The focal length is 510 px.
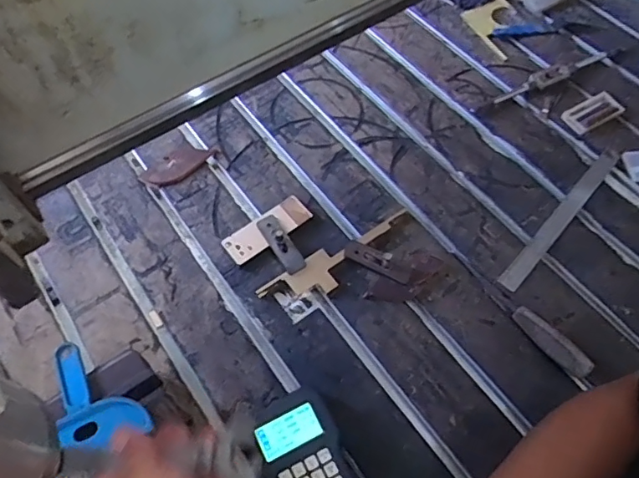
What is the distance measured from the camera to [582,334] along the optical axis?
0.682m

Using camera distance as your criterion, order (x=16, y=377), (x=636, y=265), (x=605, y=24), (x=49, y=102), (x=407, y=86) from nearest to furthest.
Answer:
(x=49, y=102)
(x=16, y=377)
(x=636, y=265)
(x=407, y=86)
(x=605, y=24)

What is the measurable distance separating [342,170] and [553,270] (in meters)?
0.345

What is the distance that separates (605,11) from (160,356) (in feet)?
3.422

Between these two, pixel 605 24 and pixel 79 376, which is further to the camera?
pixel 605 24

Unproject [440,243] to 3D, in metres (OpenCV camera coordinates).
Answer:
(0.177, 0.007, 0.753)

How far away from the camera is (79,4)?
1.127 feet

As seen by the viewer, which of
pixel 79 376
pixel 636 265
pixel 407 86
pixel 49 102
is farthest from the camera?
pixel 407 86

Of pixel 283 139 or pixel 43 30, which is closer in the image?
pixel 43 30

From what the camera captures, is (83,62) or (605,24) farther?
(605,24)

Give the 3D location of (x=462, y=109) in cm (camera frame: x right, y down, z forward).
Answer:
(24.2, -21.9, 87.3)

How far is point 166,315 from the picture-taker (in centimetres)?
70.0

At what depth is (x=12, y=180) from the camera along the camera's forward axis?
400mm

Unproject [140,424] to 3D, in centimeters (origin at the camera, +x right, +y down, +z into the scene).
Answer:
(-17.9, 18.5, 51.3)

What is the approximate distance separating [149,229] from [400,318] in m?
0.389

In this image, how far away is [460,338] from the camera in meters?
0.681

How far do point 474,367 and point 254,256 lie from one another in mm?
332

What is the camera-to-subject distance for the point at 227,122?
0.870 m

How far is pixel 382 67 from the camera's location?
923mm

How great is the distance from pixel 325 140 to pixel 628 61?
1.912 ft

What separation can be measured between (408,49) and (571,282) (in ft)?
1.667

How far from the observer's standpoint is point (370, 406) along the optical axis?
641 millimetres

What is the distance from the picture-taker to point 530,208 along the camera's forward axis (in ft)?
2.552
